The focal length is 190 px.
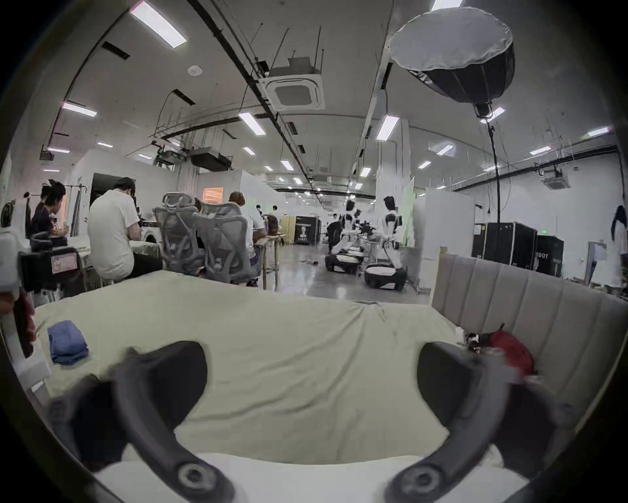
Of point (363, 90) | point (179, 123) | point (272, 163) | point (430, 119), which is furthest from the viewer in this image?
point (272, 163)

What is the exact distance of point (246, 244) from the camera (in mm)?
1537

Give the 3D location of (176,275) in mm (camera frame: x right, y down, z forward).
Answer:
(-996, 173, 1100)

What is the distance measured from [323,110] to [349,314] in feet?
21.407

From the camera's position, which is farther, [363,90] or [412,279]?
[363,90]

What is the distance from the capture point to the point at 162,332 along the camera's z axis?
1.593 feet

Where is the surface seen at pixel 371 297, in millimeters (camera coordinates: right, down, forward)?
(804, 635, 2489)

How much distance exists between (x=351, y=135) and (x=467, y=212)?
5505 mm

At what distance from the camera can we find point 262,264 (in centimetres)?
200.4

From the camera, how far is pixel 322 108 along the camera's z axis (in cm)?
286.2

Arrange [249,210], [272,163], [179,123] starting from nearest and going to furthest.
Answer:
[249,210]
[179,123]
[272,163]

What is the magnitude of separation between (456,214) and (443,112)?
13.200ft

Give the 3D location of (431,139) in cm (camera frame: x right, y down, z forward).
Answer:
(432.8, -414.4, 515.0)

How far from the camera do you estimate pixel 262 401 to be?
33.3 centimetres

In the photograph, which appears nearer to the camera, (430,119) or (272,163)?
(430,119)

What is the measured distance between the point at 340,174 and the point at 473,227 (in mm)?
6961

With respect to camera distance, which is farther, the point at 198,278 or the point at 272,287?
the point at 272,287

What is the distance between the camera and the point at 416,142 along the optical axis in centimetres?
539.1

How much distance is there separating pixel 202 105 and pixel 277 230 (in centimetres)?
598.5

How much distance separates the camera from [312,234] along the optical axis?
24.431ft

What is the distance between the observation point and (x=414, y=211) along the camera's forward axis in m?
3.325

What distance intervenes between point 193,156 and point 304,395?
7.530 metres

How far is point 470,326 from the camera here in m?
0.595
